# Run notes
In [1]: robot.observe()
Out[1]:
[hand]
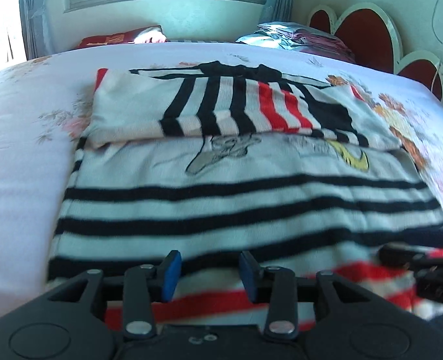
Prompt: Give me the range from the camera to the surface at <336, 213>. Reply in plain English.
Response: Maybe 7.4in.

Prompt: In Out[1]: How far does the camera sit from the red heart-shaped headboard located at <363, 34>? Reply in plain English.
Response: I'd say 47.0in.

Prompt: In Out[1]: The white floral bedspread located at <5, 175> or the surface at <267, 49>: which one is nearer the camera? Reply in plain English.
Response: Closer: the white floral bedspread located at <5, 175>

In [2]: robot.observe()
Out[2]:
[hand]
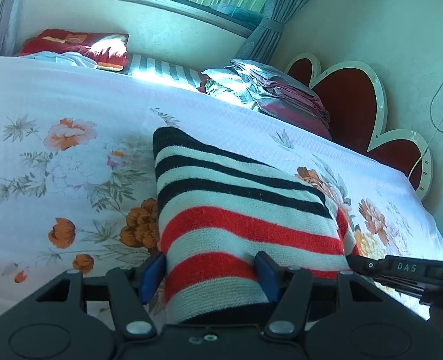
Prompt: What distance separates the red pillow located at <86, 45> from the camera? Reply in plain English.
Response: 41.5in or so.

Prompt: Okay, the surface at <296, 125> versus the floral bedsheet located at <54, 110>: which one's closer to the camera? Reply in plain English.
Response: It looks like the floral bedsheet located at <54, 110> is nearer.

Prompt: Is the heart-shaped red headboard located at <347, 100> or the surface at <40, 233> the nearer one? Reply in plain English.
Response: That would be the surface at <40, 233>.

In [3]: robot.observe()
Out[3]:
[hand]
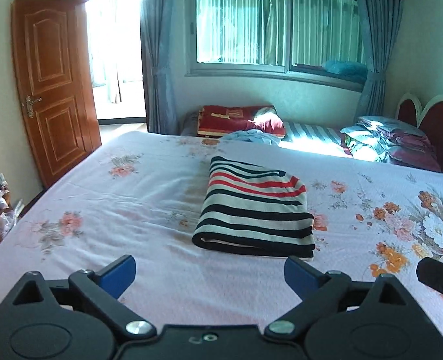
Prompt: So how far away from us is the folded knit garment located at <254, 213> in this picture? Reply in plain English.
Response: Roughly 17.5in from the viewpoint.

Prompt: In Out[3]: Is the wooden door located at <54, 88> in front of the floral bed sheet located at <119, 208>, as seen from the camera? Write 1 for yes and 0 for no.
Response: 0

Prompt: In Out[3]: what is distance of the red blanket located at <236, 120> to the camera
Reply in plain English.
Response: 69.1in from the camera.

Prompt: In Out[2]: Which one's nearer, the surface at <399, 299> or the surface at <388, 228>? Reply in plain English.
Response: The surface at <399, 299> is closer.

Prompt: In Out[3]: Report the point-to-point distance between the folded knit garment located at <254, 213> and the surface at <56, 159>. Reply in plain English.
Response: Looks like 89.9in.

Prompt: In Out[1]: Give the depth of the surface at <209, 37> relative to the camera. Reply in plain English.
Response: It's about 68.7in away.

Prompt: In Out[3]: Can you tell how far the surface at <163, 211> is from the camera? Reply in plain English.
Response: Looks like 19.9in.

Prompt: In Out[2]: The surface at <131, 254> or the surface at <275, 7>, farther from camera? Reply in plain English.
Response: the surface at <275, 7>

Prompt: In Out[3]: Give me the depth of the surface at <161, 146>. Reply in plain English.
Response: 30.7in or so.

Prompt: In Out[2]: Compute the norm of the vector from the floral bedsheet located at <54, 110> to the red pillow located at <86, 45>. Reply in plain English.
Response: Approximately 46.7in.

